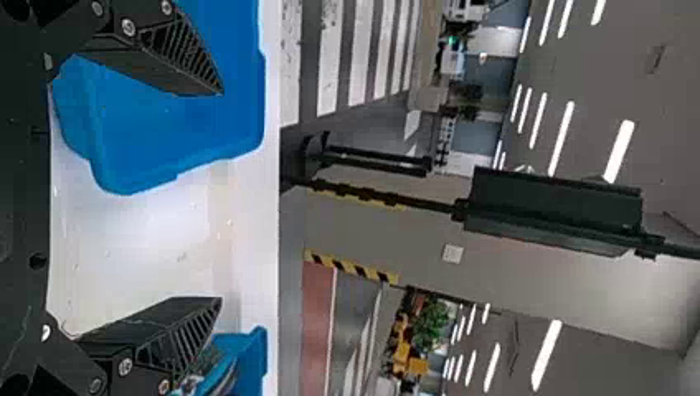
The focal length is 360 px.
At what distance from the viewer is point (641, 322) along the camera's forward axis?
7.476 ft

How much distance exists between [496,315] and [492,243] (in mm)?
5680

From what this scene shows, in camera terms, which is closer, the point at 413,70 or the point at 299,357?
the point at 299,357

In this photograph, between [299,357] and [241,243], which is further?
[299,357]

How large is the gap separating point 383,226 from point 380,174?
48.6cm

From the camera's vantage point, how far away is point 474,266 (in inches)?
100.02

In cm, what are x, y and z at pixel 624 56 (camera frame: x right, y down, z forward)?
(313.1, -159.9, 403.7)

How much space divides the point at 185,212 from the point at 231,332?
0.934ft

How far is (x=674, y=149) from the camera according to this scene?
2.834 meters

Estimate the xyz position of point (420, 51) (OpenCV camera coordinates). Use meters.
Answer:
(1.291, -2.688, 6.606)

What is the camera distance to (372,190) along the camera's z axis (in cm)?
181.9

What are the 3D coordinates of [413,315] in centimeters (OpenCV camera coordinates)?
(187.6, 356.1, 1061.9)

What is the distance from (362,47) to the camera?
343.1cm

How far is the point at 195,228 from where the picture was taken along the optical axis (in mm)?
498

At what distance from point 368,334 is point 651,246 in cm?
587.7

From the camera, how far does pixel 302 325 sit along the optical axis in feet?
10.927

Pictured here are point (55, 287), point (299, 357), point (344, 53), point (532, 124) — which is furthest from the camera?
point (532, 124)

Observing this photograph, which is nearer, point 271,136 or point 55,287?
point 55,287

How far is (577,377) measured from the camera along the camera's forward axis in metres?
3.604

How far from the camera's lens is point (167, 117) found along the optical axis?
0.420 metres

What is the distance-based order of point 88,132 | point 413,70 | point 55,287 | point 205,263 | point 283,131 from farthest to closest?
point 413,70 → point 283,131 → point 205,263 → point 55,287 → point 88,132

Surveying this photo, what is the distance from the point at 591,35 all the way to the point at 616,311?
4714 millimetres

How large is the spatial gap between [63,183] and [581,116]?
234.65 inches
